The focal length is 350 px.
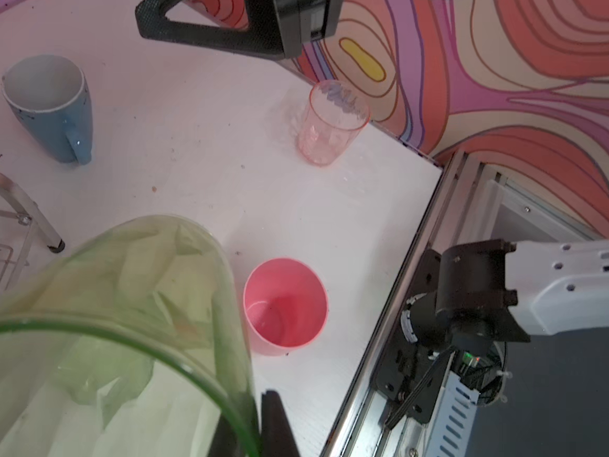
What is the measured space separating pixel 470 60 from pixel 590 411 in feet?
1.453

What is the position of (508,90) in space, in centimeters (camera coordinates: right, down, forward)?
(27.9, -18.2, 53.6)

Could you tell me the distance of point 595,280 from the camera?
293 mm

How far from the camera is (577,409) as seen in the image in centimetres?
48.9

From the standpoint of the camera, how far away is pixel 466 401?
0.448 metres

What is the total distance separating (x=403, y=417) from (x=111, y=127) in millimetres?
498

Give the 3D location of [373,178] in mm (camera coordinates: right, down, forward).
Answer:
(100, -73, 554)

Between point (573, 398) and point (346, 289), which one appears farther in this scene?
point (573, 398)

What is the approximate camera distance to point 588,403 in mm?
497

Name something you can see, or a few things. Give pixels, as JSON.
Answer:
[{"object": "clear pinkish cup", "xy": [332, 123]}, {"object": "clear green cup", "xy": [70, 368]}]

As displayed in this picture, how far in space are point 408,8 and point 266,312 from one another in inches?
17.28

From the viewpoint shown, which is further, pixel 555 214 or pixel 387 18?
pixel 555 214

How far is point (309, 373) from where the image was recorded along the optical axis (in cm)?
40.4

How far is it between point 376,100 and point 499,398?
0.446 m

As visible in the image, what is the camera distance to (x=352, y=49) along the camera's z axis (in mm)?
593

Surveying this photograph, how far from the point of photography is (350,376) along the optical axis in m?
0.418

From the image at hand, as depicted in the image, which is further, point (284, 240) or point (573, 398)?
point (573, 398)

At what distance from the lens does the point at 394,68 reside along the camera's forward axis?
585 millimetres
